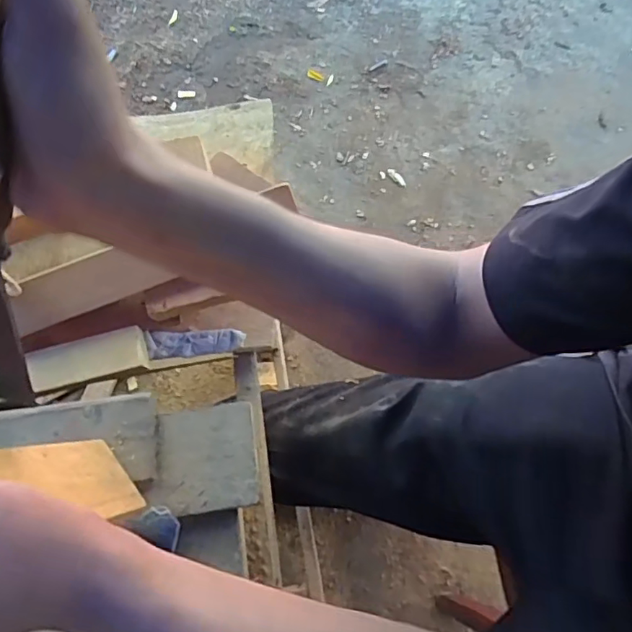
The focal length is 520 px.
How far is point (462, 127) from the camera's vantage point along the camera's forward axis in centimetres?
134.7

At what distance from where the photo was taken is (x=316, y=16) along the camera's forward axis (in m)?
1.446

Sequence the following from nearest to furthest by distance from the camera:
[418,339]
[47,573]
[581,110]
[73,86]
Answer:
[73,86] < [47,573] < [418,339] < [581,110]

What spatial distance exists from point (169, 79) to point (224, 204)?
1.348 m

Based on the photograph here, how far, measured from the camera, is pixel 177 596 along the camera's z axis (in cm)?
24.6

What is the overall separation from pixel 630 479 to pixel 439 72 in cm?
125.9

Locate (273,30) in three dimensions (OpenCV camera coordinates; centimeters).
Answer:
(-12.7, -85.4, 143.7)

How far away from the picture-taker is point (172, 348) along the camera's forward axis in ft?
1.626

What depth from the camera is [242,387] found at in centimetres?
52.1

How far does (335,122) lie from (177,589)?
1286mm

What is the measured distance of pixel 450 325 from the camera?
13.32 inches

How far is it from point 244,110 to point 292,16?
1.102 m

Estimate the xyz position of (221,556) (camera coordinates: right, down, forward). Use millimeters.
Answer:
(-77, 185, 433)

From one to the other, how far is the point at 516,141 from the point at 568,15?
0.462 m

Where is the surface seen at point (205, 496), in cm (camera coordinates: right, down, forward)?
(-9.0, 14.0, 43.1)

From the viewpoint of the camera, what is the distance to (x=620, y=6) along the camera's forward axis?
143.3 centimetres

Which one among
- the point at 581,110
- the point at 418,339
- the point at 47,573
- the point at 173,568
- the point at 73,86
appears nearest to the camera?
the point at 73,86

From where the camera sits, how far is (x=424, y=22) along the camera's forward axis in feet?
4.768

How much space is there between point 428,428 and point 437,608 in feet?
2.201

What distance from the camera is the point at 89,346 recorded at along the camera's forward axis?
1.540 ft

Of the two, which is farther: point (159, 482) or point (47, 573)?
point (159, 482)

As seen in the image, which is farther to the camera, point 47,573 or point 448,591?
point 448,591

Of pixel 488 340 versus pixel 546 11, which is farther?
pixel 546 11
